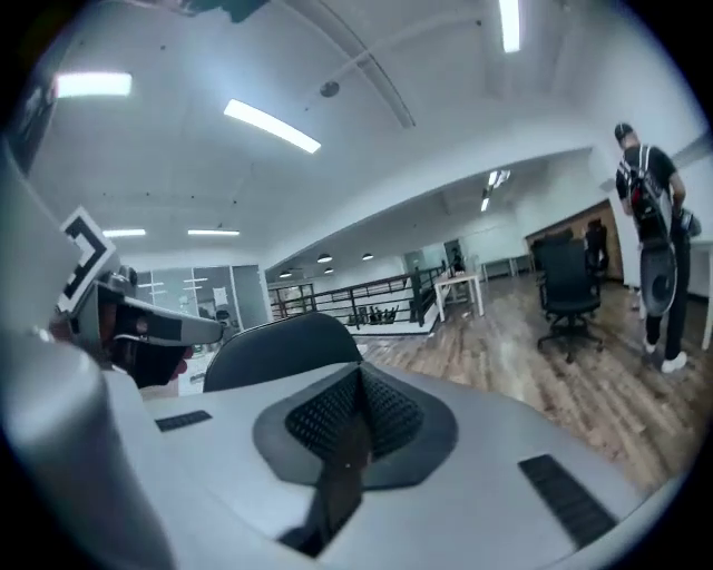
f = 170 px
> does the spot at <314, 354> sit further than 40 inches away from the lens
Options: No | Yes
No
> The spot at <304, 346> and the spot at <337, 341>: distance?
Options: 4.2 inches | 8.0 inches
4.2 inches
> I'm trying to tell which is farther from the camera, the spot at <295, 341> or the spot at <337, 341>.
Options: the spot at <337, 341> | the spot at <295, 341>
the spot at <337, 341>
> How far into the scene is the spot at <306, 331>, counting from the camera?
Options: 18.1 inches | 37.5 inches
18.1 inches
